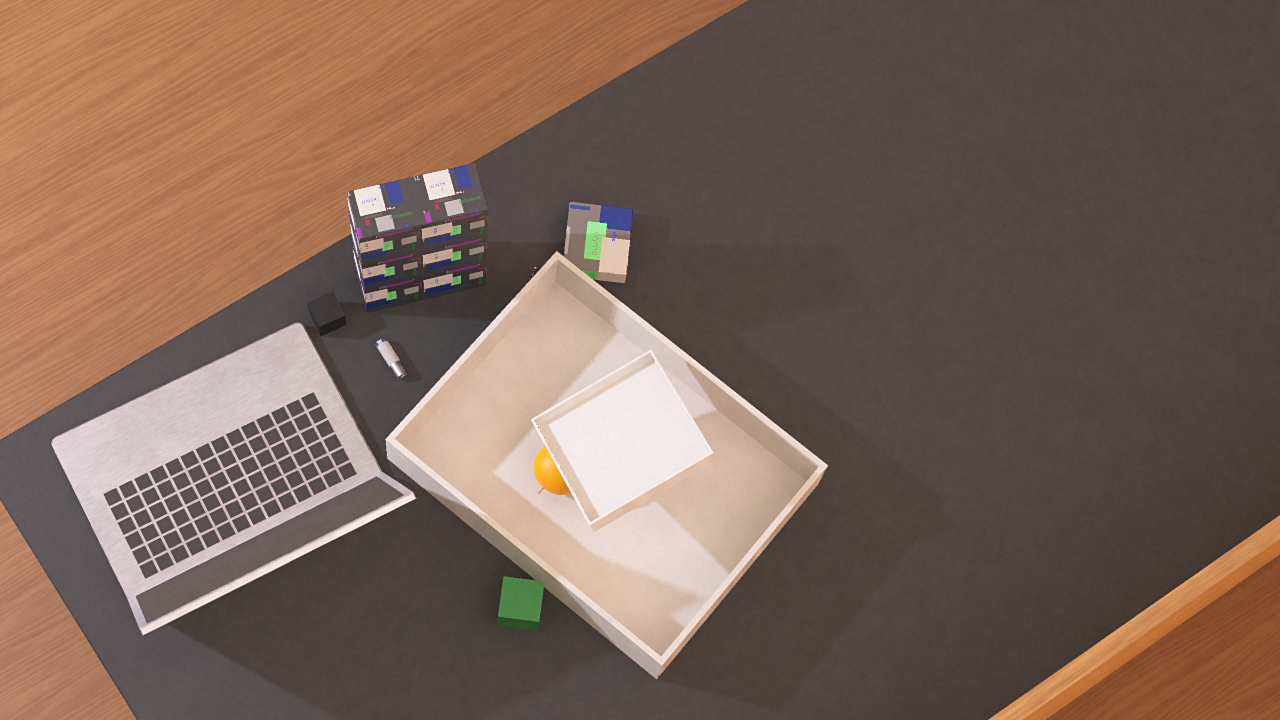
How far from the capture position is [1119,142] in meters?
2.915

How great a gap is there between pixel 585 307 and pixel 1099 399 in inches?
24.44

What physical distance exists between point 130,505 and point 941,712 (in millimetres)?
945

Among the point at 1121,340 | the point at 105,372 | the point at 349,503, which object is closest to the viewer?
the point at 349,503

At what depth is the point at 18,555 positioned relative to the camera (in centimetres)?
333.1

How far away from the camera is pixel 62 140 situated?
11.626 ft

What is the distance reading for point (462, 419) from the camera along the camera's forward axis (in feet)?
8.964

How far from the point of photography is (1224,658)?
3409 millimetres

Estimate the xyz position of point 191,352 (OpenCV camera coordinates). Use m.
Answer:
(-0.521, -0.009, 2.738)

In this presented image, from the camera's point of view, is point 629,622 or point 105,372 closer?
point 629,622

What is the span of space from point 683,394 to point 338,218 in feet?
3.137

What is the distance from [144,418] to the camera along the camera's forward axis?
106.13 inches

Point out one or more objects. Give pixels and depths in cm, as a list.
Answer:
- box [599,240]: 279.2 cm
- block [326,313]: 273.1 cm

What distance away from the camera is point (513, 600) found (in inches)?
103.23

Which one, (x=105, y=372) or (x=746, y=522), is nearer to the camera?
(x=746, y=522)

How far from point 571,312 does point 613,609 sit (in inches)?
14.23

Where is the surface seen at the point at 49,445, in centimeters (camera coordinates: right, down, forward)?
(-67.4, 9.8, 268.9)

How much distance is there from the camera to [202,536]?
2654mm
